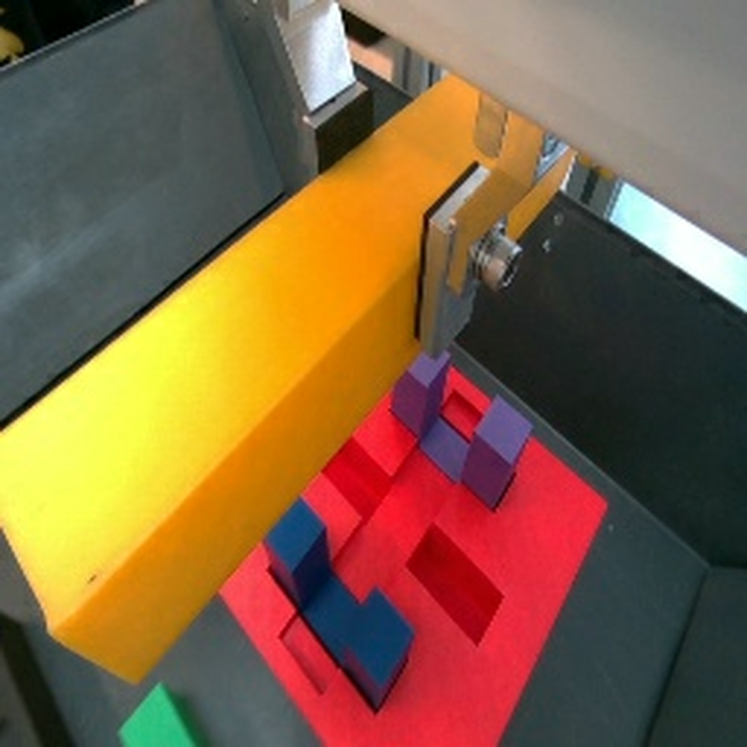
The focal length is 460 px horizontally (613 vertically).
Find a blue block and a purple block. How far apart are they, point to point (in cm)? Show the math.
Blue block: at (380, 646), depth ≈ 25.1 cm
Purple block: at (418, 395), depth ≈ 34.1 cm
Gap in the image plane ≈ 10.6 cm
Depth gap = 34.1 − 25.1 = 9.0 cm
Distance = √(gap in the image plane² + depth gap²) = √(10.6² + 9.0²) = 13.9 cm
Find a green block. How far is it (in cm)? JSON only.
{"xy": [159, 719], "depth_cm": 28.9}
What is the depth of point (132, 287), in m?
0.494
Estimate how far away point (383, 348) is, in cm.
12.3
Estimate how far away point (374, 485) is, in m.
0.385
